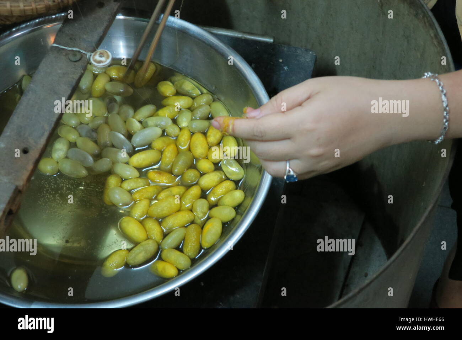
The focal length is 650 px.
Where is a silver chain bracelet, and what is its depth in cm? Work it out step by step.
Location: (445, 106)
Endpoints: (434, 74), (442, 141)
Span in the image = √((442 - 434)² + (141 - 74)²) = 67 px
Real span ≈ 5.6 cm
Distance = focal length × real span / span in the image = 650 × 5.6 / 67 = 54.3 cm
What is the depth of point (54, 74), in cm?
62.9
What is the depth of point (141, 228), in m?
0.664
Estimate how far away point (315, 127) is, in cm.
53.3
